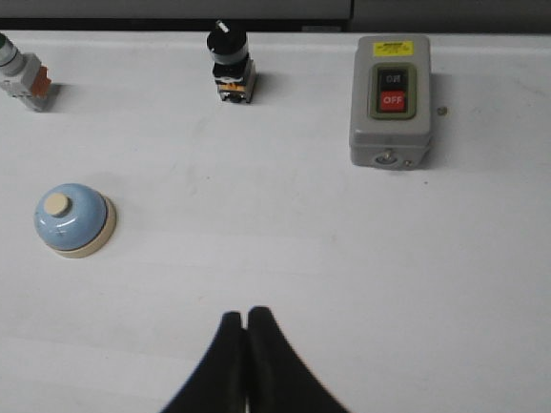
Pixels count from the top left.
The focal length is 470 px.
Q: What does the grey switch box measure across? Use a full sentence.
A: A gripper closing on the grey switch box needs an opening of about 0.057 m.
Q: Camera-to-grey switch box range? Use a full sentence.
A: From where the picture was taken, the grey switch box is about 0.352 m away.
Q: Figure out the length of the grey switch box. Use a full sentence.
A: Measured along its longest side, the grey switch box is about 0.108 m.
